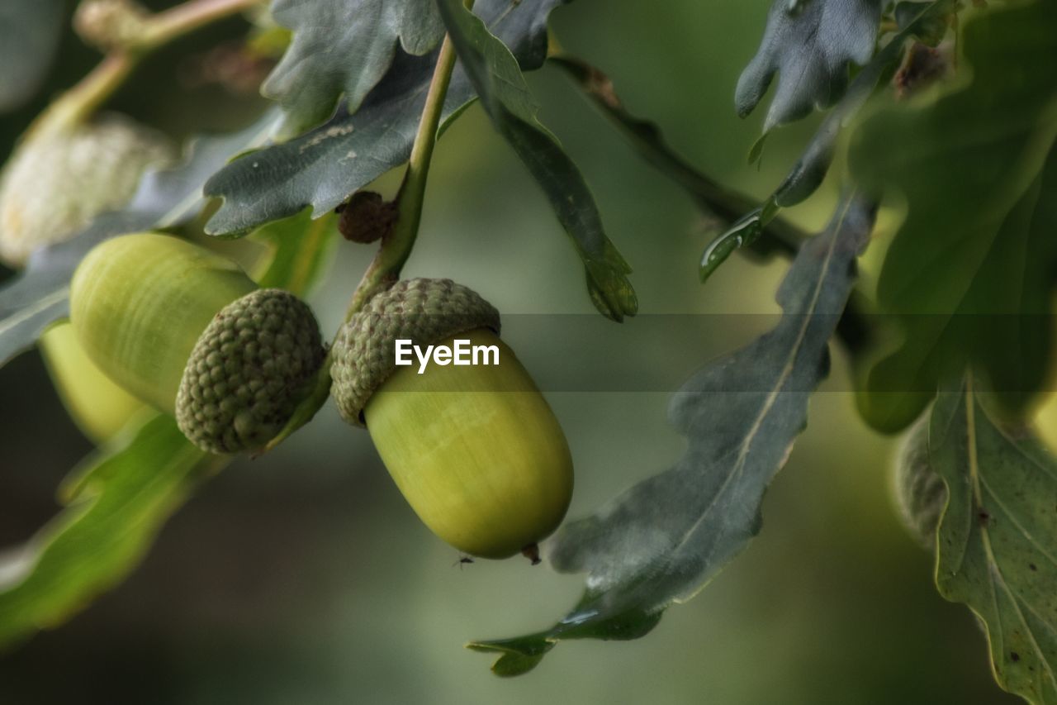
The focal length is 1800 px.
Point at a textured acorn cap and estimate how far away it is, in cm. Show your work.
Pixel: (395, 323)
Opposite edges: (331, 391), (471, 289)
Apparent size = sqrt((471 - 331)**2 + (391 - 289)**2) = 173 px
Actual size ~ 1.6 cm
Depth = focal length * actual size / apparent size = 1800 * 1.6 / 173 = 16.6 cm
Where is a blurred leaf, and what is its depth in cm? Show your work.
Pixel: (713, 467)
Opposite edges: (522, 670), (873, 208)
Apparent size = sqrt((873 - 522)**2 + (670 - 208)**2) = 580 px
Actual size ~ 5.6 cm
Depth = focal length * actual size / apparent size = 1800 * 5.6 / 580 = 17.4 cm
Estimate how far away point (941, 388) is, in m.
0.17
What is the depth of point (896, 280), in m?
0.16
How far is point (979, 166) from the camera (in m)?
0.16
